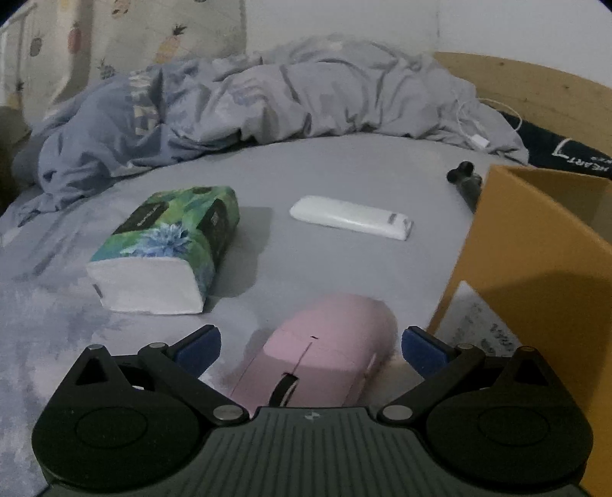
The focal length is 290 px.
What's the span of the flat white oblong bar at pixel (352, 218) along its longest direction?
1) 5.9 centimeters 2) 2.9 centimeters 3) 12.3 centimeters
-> 3
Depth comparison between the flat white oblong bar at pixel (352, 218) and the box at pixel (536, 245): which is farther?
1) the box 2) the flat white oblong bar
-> 2
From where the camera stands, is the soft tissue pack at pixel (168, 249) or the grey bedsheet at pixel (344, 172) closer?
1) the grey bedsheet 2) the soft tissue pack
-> 2
